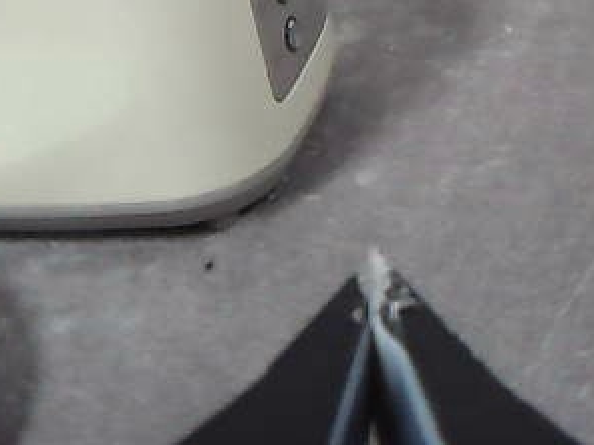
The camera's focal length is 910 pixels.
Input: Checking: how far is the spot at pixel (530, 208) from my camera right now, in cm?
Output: 34 cm.
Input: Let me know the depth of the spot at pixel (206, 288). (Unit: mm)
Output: 339 mm.
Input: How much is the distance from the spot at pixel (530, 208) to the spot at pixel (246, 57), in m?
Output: 0.12 m.
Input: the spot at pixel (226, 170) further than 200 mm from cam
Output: Yes.
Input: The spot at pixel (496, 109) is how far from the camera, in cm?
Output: 40 cm.
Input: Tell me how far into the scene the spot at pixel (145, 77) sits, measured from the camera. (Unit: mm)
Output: 315 mm.
